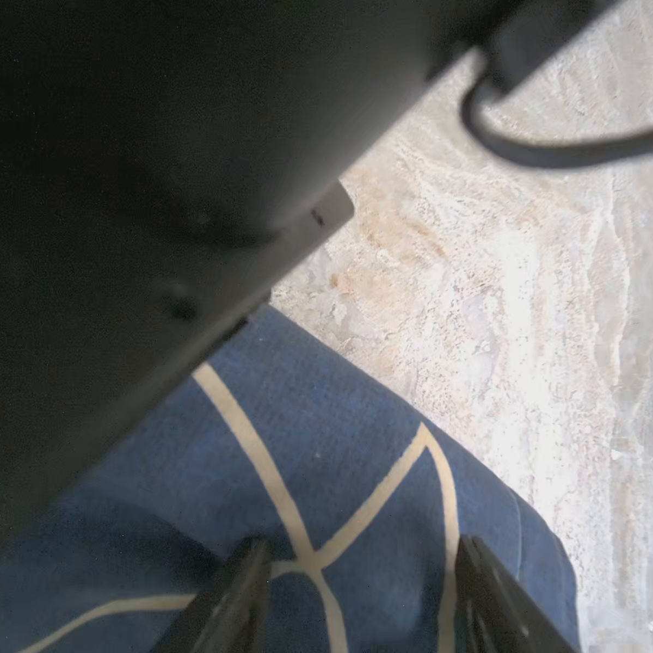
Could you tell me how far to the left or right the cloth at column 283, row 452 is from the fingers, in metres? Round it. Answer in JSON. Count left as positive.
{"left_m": 0.02}
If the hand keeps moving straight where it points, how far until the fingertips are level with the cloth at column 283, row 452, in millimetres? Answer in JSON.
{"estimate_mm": 9}
